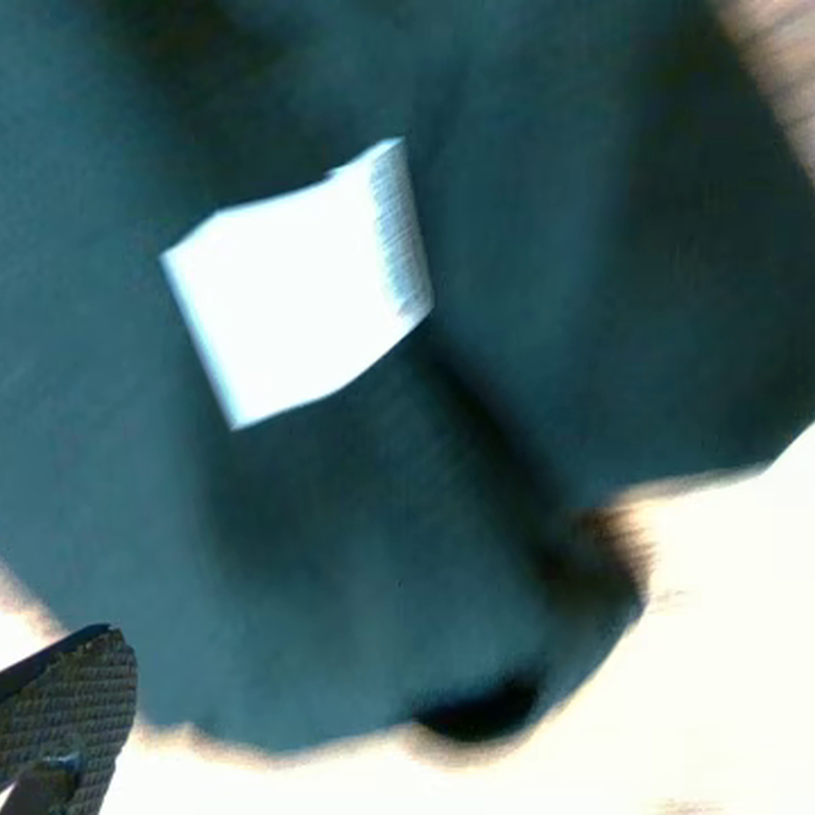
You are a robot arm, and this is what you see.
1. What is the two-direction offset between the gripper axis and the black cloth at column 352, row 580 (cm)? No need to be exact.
3 left and 3 down
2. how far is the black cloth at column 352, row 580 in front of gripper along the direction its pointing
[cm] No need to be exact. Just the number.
6
